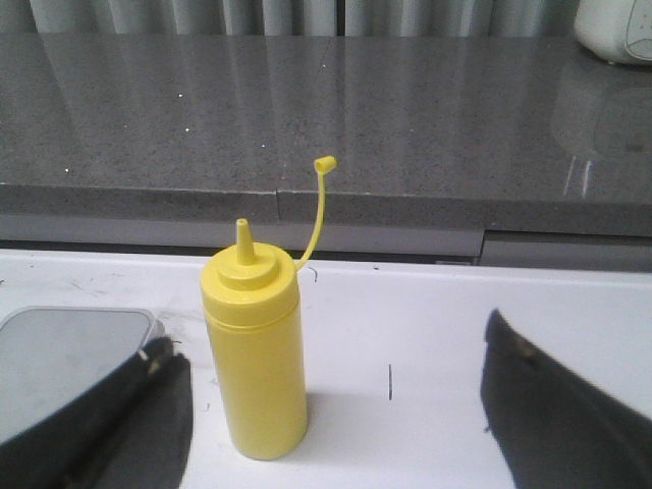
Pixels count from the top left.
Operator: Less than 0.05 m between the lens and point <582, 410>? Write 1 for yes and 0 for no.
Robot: 0
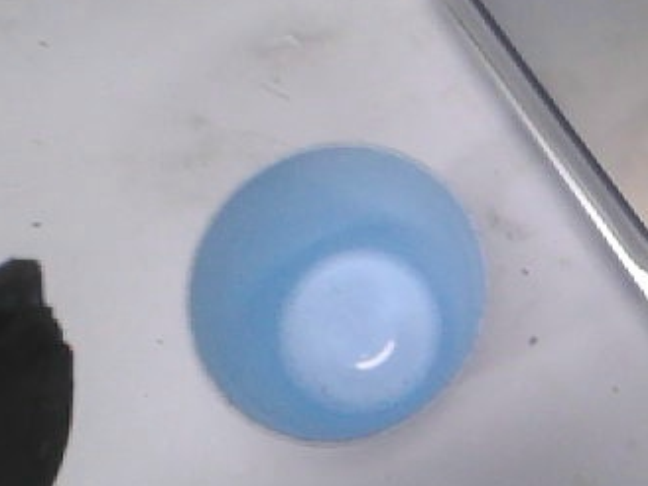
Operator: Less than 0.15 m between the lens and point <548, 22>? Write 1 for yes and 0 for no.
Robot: 0
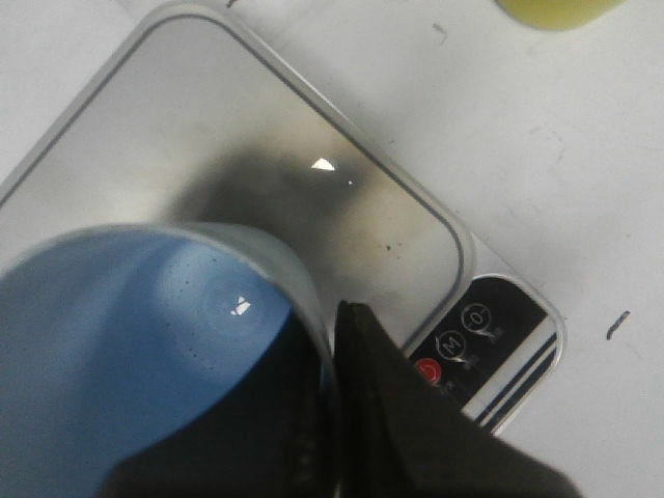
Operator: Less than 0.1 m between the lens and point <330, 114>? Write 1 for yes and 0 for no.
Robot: 0
